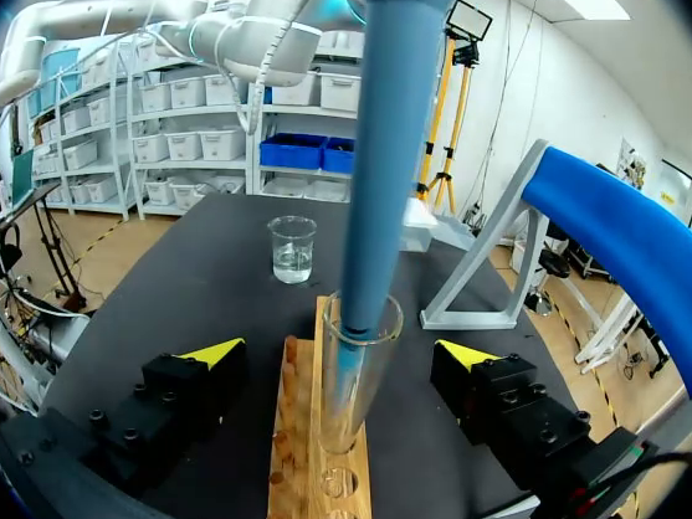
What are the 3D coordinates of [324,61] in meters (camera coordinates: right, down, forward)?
(-0.156, -1.508, 1.579)

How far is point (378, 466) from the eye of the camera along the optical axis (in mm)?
182

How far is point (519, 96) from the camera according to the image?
5.728ft

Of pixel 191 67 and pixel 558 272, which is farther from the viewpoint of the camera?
pixel 191 67

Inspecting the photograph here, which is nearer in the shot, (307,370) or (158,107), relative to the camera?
(307,370)

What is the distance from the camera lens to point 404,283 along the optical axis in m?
0.416

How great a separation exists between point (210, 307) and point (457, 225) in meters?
0.524

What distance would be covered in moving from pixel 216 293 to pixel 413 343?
0.275 meters

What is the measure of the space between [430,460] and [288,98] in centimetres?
176.4

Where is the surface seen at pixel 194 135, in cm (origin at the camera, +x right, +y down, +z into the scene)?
(-110.5, -89.5, 152.5)

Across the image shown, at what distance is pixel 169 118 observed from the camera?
175.9 cm

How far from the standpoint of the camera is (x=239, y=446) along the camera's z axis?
0.180 metres

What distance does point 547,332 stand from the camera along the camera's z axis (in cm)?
140.0

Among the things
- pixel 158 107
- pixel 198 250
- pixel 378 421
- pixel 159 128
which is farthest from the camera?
pixel 159 128

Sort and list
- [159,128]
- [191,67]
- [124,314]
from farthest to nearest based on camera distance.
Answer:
1. [159,128]
2. [191,67]
3. [124,314]

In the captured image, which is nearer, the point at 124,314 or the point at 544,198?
the point at 544,198

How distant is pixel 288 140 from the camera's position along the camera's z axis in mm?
1974

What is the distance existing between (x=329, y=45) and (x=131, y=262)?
1993 millimetres

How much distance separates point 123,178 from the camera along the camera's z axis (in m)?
1.790

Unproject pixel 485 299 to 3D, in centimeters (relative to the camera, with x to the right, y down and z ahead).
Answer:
(24.1, 7.1, 40.6)

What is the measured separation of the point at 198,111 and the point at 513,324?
6.679 ft

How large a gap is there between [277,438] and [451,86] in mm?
2443

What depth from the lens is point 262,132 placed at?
1624mm
